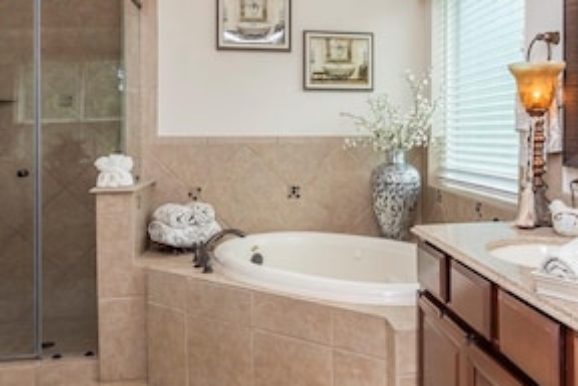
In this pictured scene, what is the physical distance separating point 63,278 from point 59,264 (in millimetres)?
92

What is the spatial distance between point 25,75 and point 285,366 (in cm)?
225

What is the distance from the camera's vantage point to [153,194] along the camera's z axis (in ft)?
11.2

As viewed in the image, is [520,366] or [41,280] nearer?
[520,366]

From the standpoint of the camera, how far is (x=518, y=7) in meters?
2.33

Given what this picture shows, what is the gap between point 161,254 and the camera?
10.4 ft

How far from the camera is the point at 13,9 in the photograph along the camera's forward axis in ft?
10.4

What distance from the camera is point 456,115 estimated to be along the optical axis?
3129 millimetres

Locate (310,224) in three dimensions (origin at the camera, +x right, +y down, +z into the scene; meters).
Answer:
(0.15, 0.18, 3.53)

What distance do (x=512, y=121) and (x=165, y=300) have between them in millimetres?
1844

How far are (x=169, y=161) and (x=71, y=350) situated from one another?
1085 millimetres

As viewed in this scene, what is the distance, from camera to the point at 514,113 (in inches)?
95.6

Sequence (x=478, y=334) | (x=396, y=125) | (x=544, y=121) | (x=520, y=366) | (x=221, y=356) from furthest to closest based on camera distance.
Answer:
(x=396, y=125) > (x=221, y=356) > (x=544, y=121) > (x=478, y=334) > (x=520, y=366)

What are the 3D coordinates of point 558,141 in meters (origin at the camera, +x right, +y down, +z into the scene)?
(0.97, -0.18, 1.90)

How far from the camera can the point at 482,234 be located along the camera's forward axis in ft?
5.76

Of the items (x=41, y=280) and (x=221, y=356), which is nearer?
(x=221, y=356)

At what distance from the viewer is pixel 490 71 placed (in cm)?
265

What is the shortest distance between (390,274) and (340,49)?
4.58 ft

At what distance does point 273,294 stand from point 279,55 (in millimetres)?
1620

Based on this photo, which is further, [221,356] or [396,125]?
[396,125]

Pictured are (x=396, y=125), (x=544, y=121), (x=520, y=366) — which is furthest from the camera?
(x=396, y=125)

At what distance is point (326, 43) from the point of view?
3429mm

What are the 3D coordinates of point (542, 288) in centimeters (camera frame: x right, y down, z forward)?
(53, 20, 114)
